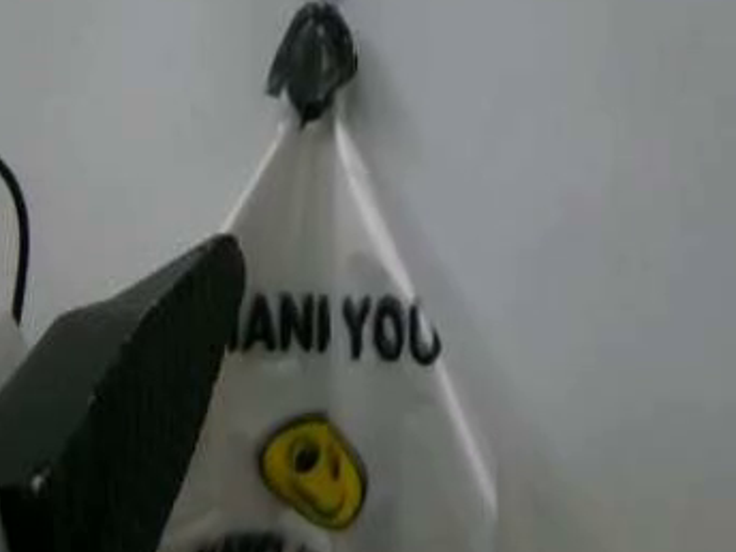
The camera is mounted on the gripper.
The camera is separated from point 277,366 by 0.564 m.
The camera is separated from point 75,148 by 0.624 m.
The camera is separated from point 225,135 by 0.576 m.
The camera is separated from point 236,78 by 0.570 m.
